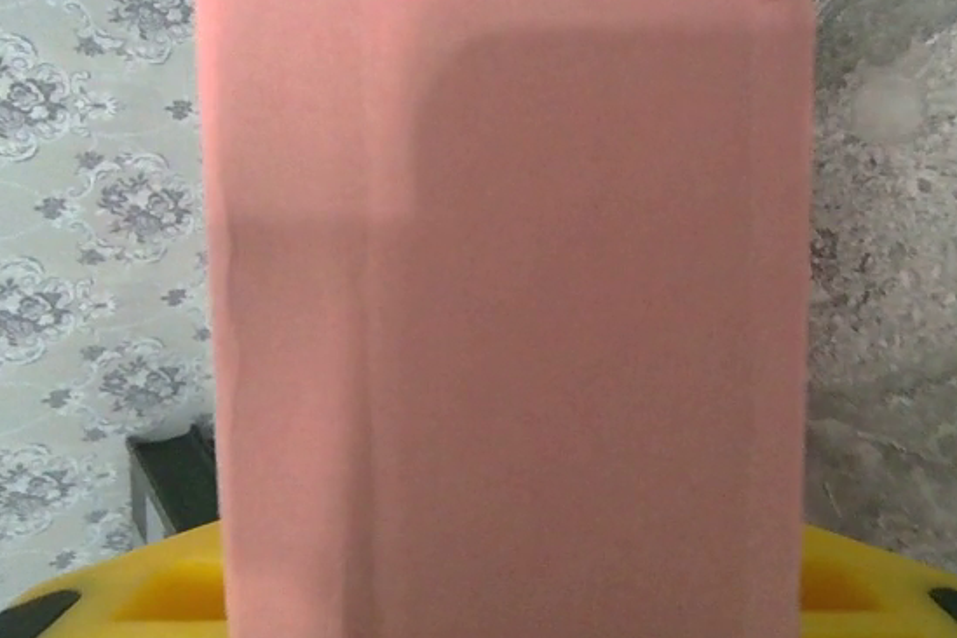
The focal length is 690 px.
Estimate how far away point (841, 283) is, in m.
0.127
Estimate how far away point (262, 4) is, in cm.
4.4
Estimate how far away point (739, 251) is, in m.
0.044
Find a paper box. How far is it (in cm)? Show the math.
Location: (499, 285)
Opposite edges: (211, 266), (807, 266)
Span in pixels = 807 - 211 = 596 px
Actual span ≈ 4.0 cm
Depth = focal length × actual span / span in pixels = 690 × 4.0 / 596 = 4.6 cm
